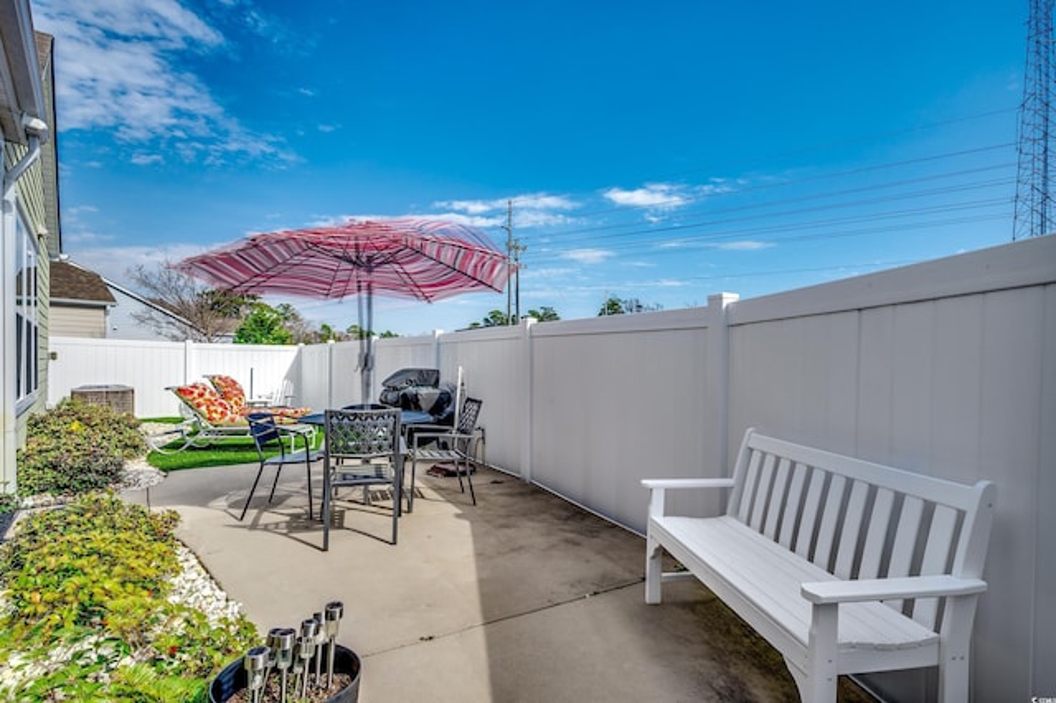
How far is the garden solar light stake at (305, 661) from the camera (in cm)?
171.3
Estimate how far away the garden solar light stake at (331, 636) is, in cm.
177.9
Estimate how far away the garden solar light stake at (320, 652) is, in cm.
179.1
